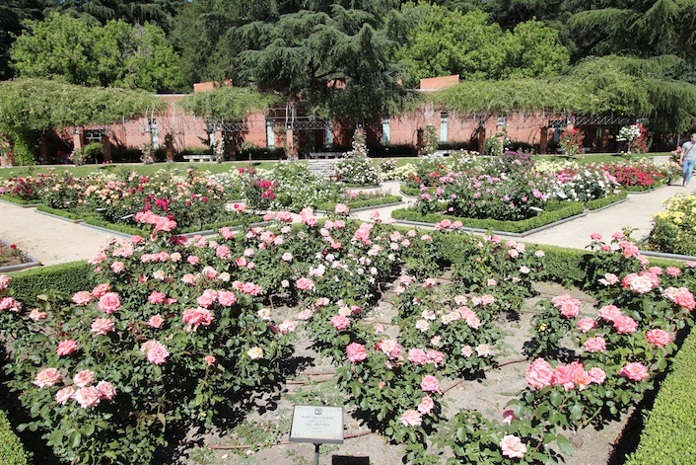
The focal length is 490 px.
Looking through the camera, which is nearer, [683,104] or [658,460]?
[658,460]

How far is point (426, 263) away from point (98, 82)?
83.9 ft

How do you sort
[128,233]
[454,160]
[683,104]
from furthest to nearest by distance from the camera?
[683,104] → [454,160] → [128,233]

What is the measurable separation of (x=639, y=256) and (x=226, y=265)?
4.01 m

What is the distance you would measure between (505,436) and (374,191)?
36.1ft

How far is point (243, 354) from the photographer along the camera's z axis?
129 inches

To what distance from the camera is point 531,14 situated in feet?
107

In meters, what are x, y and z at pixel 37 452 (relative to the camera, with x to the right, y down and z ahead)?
(-1.87, 1.33, 2.90)

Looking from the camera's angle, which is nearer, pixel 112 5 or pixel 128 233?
pixel 128 233

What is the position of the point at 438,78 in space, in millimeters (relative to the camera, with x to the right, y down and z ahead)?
(4929, -8405, 27112)

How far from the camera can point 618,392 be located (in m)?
3.09

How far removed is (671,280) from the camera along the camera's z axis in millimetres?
4958

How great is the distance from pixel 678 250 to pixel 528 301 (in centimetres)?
259

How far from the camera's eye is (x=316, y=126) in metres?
25.0

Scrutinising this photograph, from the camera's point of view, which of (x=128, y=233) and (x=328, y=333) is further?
(x=128, y=233)

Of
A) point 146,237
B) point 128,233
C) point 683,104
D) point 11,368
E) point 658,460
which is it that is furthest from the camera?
point 683,104

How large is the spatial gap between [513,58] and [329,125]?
39.6ft

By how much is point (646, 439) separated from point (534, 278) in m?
3.32

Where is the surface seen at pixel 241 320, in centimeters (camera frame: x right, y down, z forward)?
(-74, 61, 339)

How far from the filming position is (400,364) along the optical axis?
9.76 feet

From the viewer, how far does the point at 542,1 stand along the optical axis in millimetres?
30644

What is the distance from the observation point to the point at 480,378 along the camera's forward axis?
3968mm

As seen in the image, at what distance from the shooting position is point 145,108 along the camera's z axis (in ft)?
76.1
